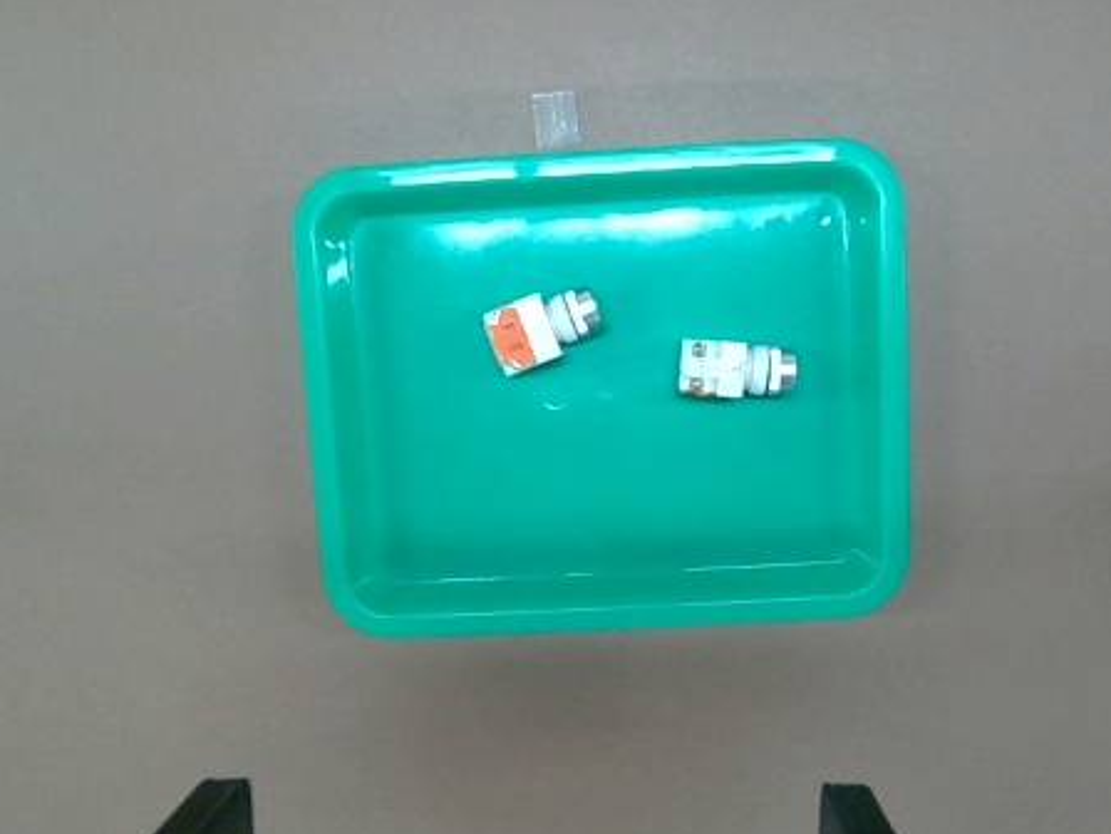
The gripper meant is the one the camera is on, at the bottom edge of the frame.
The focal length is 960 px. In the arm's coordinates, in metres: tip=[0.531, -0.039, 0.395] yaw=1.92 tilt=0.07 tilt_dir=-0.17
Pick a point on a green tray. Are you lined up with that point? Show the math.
Green tray: pixel (556, 497)
Spot straight below the gripper: (606, 445)
Offset right in the picture ≈ -0.029 m
Offset up in the picture ≈ -0.031 m
Picture right, in the arm's axes = (cos(yaw), sin(yaw)) = (cos(1.92), sin(1.92)) = (-0.342, 0.940)
Picture up, in the arm's axes = (-sin(yaw), cos(yaw)) = (-0.940, -0.342)
Move = offset right × picture right + offset up × picture up = -0.029 × (-0.342, 0.940) + (-0.031) × (-0.940, -0.342) = (0.039, -0.017) m
Goal = tip + move = (0.531, -0.039) + (0.039, -0.017) = (0.570, -0.056) m
Distance to move = √(0.039² + (-0.017)²) = 0.043 m
Lined up (within 0.02 m)? 0.043 ≥ 0.02, so no
